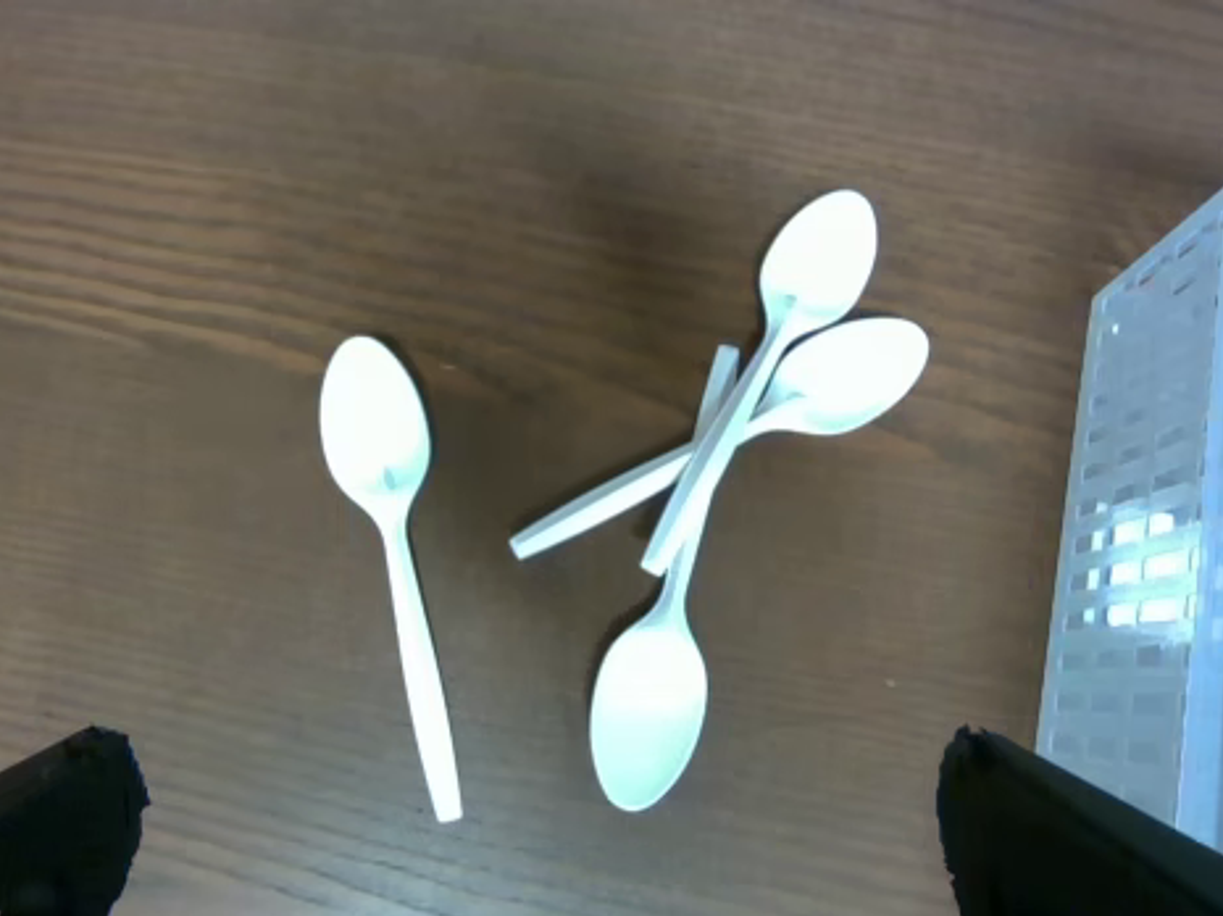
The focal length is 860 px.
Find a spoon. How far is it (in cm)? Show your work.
Location: (374, 430)
Edges: (361, 339), (422, 764)
Size in the image = sqrt((422 - 361)^2 + (764 - 339)^2) = 429 px
True size: about 15.0 cm
Depth = focal length * true size / size in the image = 860 * 15.0 / 429 = 30.1 cm
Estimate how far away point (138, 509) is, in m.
0.307
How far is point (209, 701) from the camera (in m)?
0.291
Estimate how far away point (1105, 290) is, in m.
0.320
